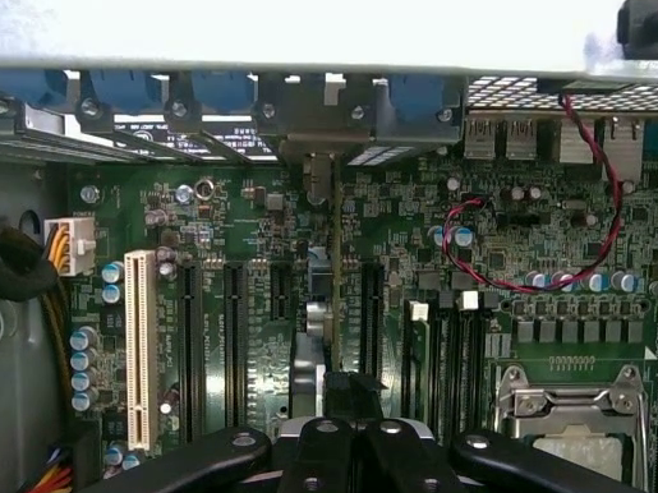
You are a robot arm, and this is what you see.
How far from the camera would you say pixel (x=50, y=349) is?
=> I'd estimate 0.222 m.
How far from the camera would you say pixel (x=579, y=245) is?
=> I'd estimate 0.232 m.
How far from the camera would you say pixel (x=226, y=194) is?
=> I'd estimate 0.224 m.
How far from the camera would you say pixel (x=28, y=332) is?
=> I'd estimate 0.208 m.
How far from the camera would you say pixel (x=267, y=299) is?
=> I'd estimate 0.228 m.
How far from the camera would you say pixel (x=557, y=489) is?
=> I'd estimate 0.087 m.
